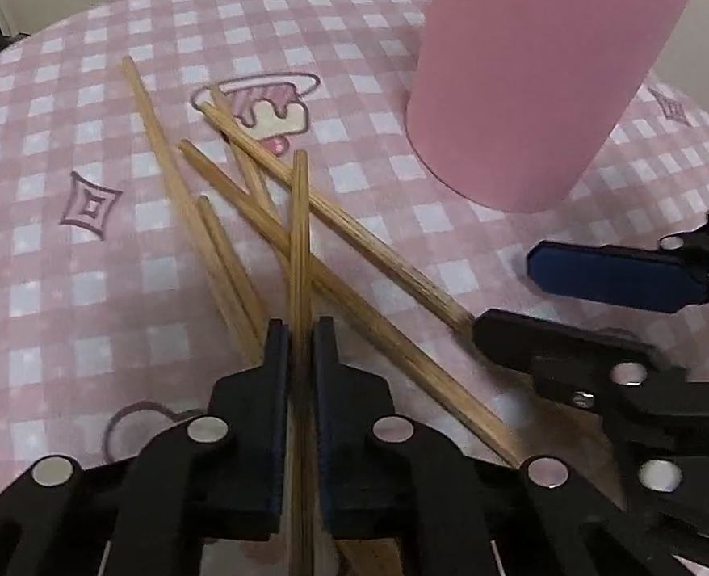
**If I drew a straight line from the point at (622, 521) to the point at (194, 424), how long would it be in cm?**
7.2cm

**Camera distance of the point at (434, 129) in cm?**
17.4cm

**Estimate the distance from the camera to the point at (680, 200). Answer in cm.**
20.2cm

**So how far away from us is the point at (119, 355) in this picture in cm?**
13.7cm

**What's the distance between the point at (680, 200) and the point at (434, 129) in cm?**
13.4cm

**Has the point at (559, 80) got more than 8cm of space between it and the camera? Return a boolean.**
true

